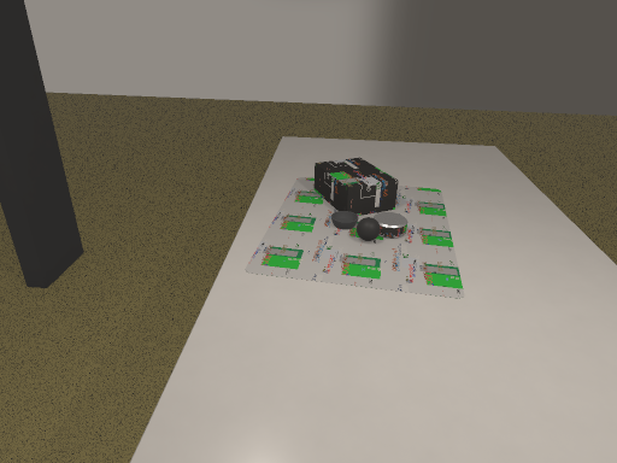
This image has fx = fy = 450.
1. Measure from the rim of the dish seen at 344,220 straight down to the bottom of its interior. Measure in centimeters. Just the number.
1.8
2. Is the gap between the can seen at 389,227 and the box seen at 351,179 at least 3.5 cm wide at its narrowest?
yes
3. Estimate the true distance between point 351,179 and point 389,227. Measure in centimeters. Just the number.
19.8
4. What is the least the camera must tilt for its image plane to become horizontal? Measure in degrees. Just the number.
63
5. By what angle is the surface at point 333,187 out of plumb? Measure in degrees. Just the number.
0
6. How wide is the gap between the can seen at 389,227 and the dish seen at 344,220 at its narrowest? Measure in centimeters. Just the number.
3.6
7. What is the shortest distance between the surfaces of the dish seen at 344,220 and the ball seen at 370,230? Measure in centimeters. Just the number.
3.0
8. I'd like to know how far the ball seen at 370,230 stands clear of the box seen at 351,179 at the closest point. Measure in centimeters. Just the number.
9.6
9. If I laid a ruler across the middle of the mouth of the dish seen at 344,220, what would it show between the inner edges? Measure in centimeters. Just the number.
6.4
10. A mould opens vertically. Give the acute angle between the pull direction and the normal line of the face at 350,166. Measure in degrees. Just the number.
0
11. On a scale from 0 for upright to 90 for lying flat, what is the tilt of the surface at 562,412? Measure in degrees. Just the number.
90
